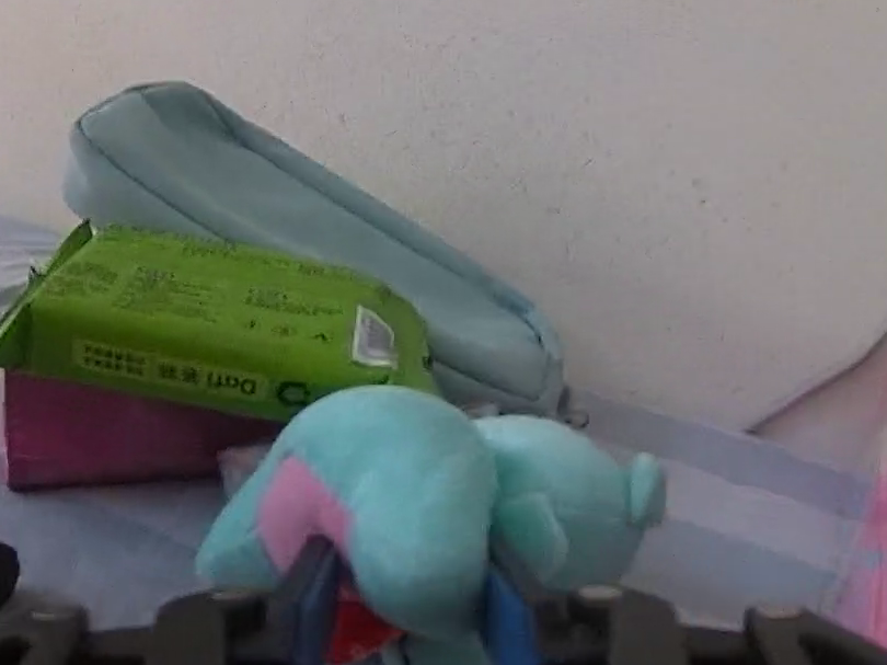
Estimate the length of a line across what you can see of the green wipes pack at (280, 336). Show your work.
Real size ≈ 12.2 cm
Endpoints: (24, 291), (428, 362)
Size in the image = √((428 - 24)² + (362 - 291)²) = 410 px
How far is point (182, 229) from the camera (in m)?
0.280
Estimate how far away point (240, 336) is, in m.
0.218
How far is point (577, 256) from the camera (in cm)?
40.9
